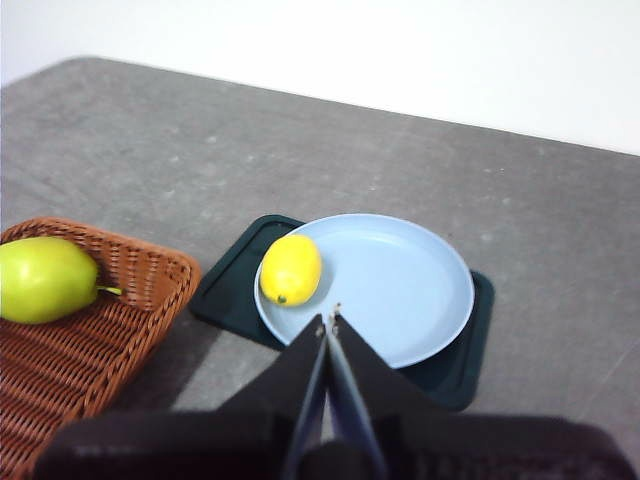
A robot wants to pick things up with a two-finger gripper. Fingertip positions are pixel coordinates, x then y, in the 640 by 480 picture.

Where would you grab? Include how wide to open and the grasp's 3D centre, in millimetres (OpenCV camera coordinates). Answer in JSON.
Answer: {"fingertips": [[249, 282], [333, 277]], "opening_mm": 77, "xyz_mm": [-33, 38, 414]}

